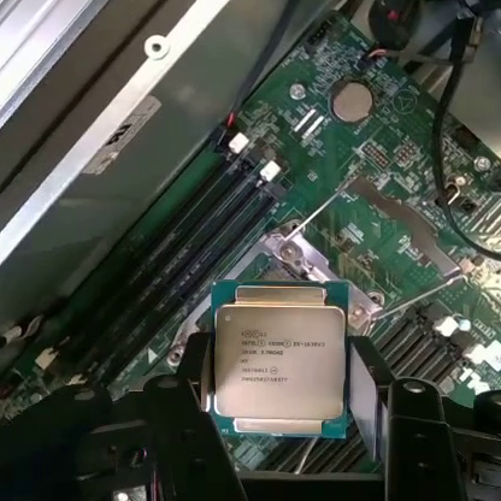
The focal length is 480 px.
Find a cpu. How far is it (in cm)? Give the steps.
Location: (280, 360)
Opposite edges: (279, 434), (280, 283)
Span in the image = sqrt((280 - 279)^2 + (434 - 283)^2) = 151 px
Physical span ≈ 4.5 cm
Distance from the camera = focal length * physical span / span in the image = 480 * 4.5 / 151 = 14.3 cm
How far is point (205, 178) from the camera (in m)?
0.246
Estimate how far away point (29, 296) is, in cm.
20.6
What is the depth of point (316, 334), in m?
0.142
